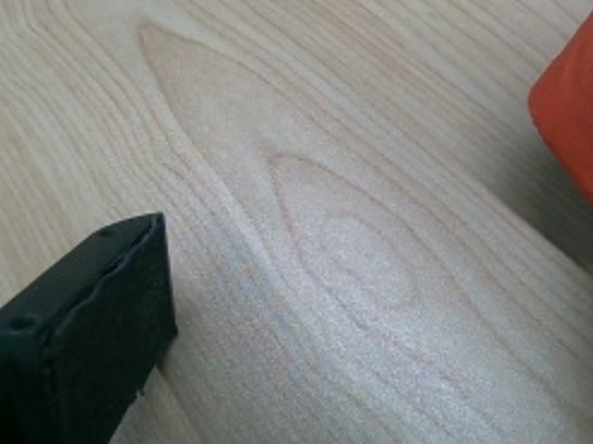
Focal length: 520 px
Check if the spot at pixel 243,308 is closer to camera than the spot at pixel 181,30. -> yes
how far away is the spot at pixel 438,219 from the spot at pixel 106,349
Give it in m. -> about 0.068 m
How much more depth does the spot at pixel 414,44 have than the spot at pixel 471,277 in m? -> about 0.029 m
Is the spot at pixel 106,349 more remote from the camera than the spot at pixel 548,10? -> no
